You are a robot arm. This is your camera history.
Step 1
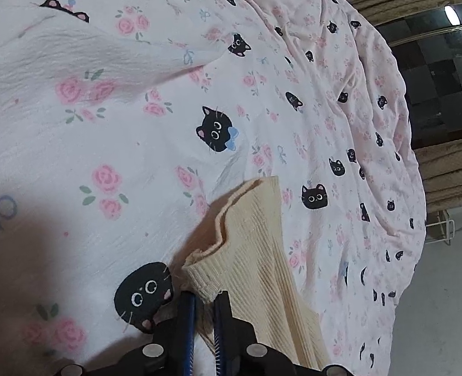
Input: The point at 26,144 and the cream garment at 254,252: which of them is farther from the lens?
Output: The cream garment at 254,252.
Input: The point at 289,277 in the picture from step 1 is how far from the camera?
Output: 0.165 m.
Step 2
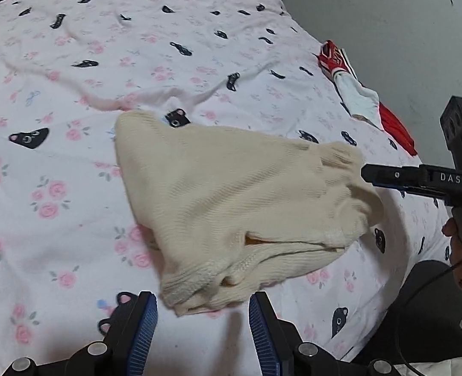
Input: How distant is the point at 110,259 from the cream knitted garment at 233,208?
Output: 0.082 m.
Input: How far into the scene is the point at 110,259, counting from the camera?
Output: 0.132 m.
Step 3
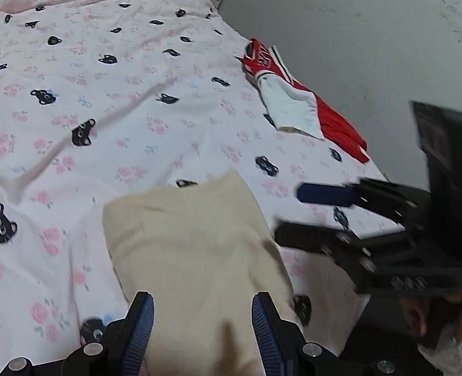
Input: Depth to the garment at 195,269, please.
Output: 0.166 m.
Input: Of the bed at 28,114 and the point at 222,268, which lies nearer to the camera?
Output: The point at 222,268.
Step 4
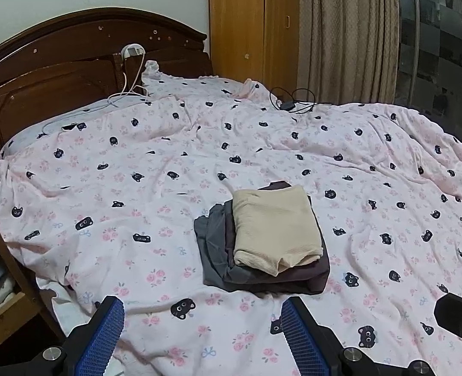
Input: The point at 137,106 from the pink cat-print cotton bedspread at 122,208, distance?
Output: 0.493 m.
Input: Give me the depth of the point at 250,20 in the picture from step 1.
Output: 0.326 m.
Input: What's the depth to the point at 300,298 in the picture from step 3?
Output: 0.229 m.
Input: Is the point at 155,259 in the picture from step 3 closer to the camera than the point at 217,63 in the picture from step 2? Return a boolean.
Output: True
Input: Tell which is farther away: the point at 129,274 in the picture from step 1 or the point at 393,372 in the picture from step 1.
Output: The point at 393,372 in the picture from step 1.
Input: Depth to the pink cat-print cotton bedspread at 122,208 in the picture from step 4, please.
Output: 0.440 m.
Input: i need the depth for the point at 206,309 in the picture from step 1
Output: 0.106 m.
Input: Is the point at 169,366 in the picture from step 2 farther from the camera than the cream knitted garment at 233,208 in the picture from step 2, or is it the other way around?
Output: The cream knitted garment at 233,208 in the picture from step 2.
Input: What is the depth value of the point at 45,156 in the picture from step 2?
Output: 0.149 m.
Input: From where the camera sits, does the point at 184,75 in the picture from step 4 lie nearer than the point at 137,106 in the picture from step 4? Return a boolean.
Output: False
